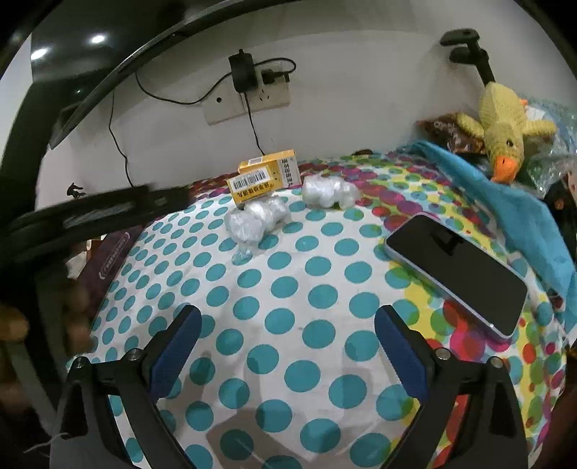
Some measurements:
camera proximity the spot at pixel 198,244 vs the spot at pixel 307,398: The spot at pixel 307,398
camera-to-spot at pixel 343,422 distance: 0.102 m
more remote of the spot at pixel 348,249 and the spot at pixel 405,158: The spot at pixel 405,158
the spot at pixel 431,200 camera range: 0.241 m
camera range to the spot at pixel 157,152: 0.433 m
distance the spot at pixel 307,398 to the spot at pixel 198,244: 0.230 m
